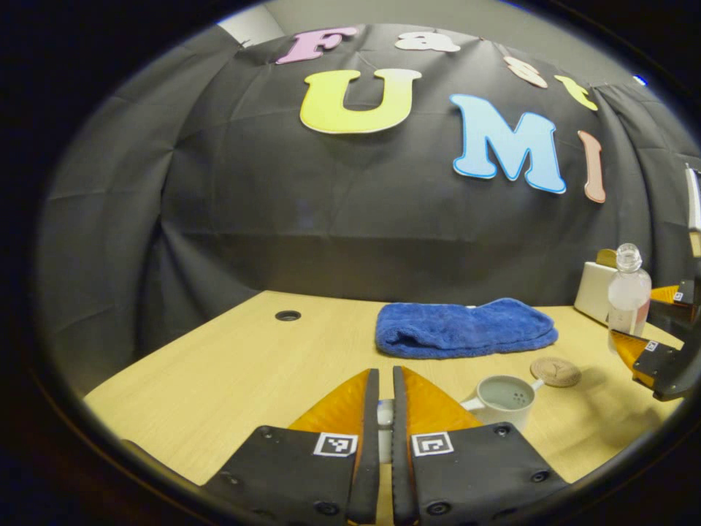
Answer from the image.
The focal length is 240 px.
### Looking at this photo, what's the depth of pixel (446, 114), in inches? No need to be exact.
The distance between the lens and pixel (446, 114) is 20in.

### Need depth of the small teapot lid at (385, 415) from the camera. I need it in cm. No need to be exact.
From the viewpoint of this photo, the small teapot lid at (385, 415) is 8cm away.

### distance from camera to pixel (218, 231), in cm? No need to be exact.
In this image, the depth of pixel (218, 231) is roughly 61cm.

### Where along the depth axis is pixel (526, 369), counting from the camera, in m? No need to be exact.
The camera sees pixel (526, 369) at a depth of 0.26m.

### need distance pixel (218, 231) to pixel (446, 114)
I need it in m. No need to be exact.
Pixel (218, 231) and pixel (446, 114) are 0.76m apart.

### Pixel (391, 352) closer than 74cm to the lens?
Yes.

